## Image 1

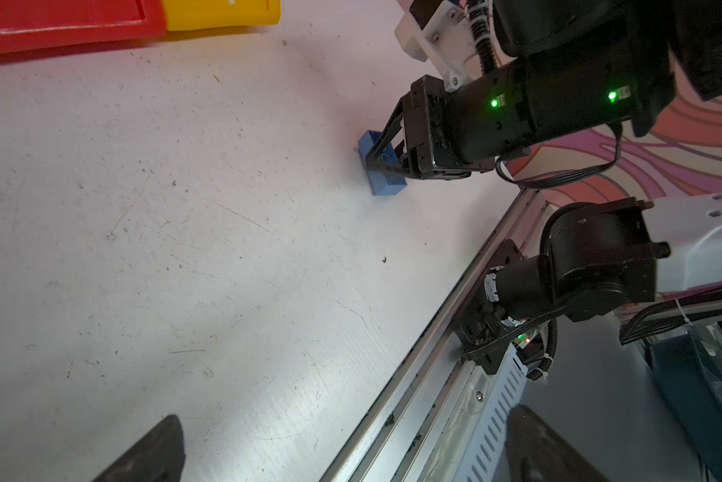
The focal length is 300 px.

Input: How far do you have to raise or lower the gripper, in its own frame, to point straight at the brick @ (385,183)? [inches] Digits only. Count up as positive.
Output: +0.6
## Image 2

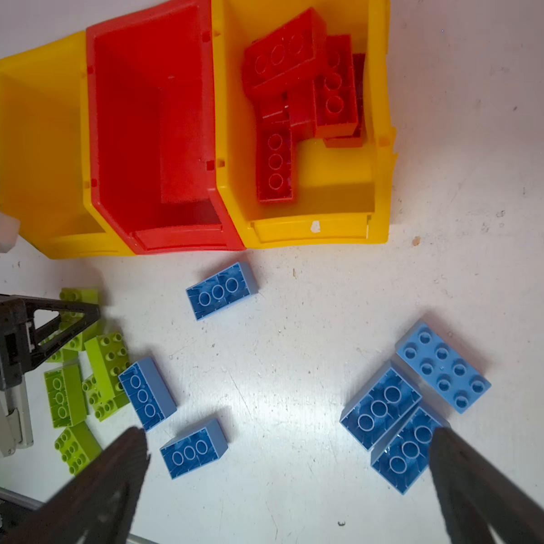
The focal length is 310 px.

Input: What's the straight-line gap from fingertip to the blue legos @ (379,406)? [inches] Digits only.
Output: 7.5
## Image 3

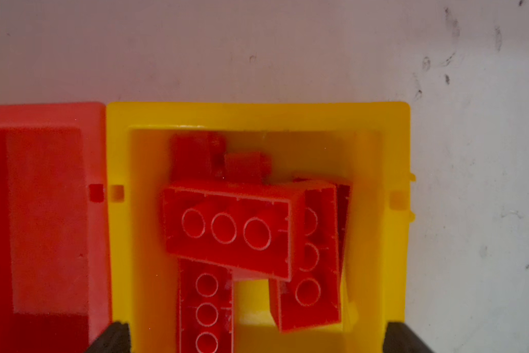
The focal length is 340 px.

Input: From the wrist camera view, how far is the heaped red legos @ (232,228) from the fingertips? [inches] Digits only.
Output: 2.3
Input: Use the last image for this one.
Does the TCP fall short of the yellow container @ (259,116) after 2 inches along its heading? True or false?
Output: True.
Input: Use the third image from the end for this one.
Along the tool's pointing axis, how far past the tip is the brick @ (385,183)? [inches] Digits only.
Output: 9.9
